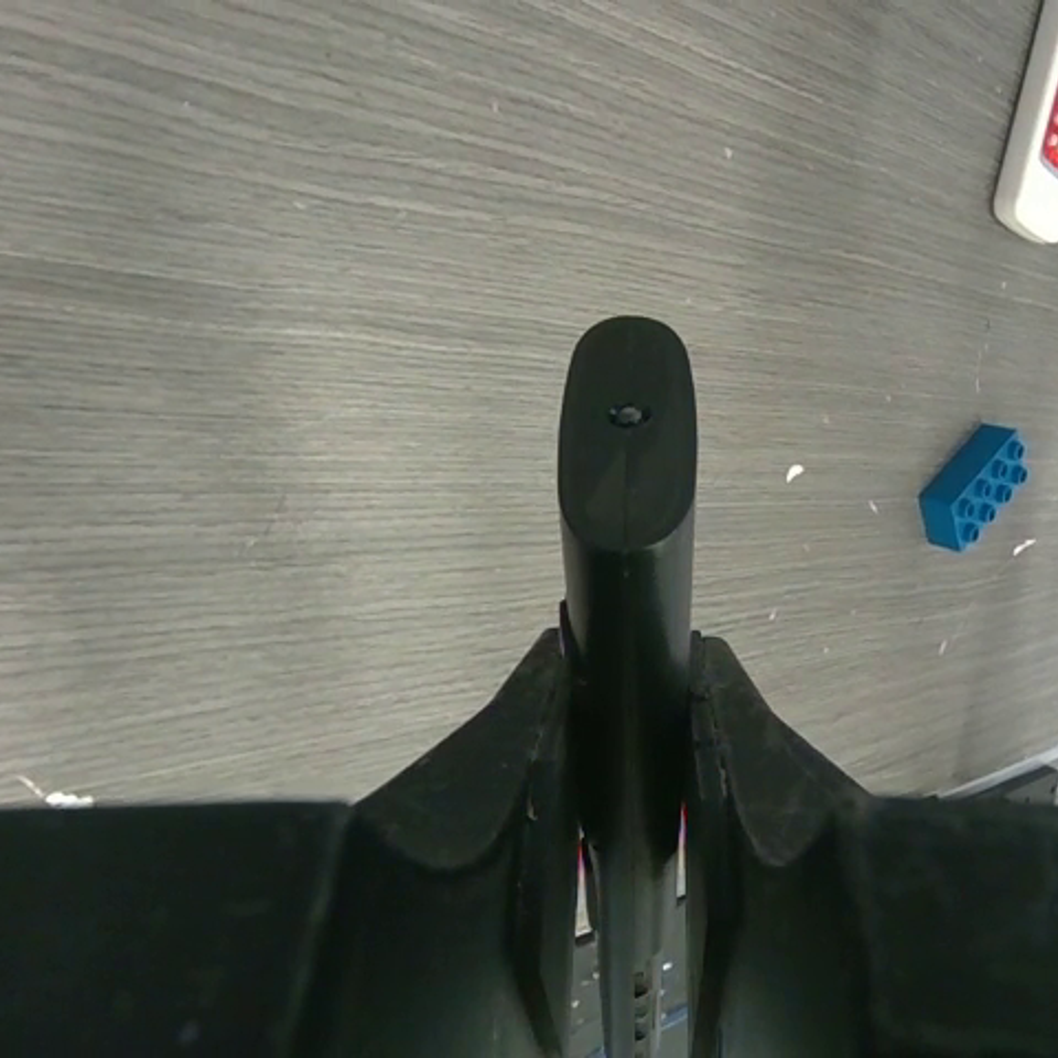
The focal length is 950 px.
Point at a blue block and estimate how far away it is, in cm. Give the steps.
Location: (977, 483)
Edges: (931, 538), (1016, 434)
Size in the image = √((1016 − 931)² + (538 − 434)²) = 134 px
Real size ≈ 6.9 cm
Distance from the camera = focal length × real size / size in the image = 950 × 6.9 / 134 = 48.9 cm
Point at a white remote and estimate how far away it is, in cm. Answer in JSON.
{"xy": [1030, 175], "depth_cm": 44.1}
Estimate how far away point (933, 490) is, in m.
0.47
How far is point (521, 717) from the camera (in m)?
0.10
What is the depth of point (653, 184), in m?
0.31
